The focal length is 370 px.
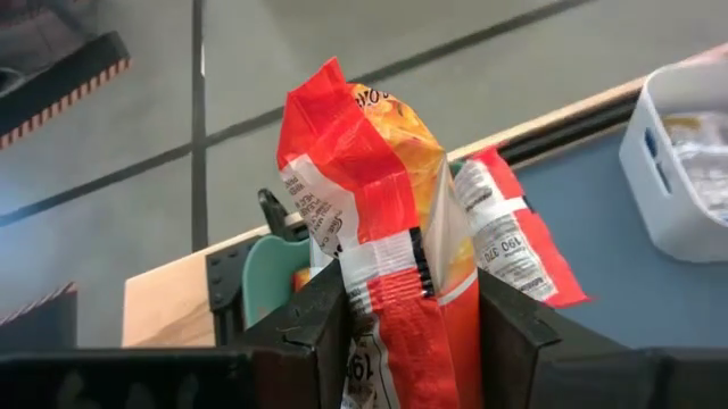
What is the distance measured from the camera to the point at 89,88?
2171 mm

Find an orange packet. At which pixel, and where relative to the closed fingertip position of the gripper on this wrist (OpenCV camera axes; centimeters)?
(381, 216), offset (-0.7, -1.7, -2.3)

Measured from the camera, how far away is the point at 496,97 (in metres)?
1.394

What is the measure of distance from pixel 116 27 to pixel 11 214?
1.362 m

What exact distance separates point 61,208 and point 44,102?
94.1 cm

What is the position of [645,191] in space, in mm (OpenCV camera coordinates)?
(225, -13, 294)

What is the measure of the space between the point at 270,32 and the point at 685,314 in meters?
2.107

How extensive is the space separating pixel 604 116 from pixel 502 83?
1.176 meters

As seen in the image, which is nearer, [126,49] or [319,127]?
[319,127]

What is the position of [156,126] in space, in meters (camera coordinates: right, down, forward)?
(-1.063, -0.410, 1.845)

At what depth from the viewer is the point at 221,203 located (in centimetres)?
151.3

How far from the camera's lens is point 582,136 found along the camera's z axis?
35.4 cm

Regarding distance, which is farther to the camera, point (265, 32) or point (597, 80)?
point (265, 32)

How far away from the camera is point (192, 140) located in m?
1.732

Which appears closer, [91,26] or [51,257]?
[51,257]

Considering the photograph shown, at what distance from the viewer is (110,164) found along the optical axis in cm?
180.9

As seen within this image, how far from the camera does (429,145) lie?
0.297 feet

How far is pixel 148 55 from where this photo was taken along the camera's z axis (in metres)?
2.169
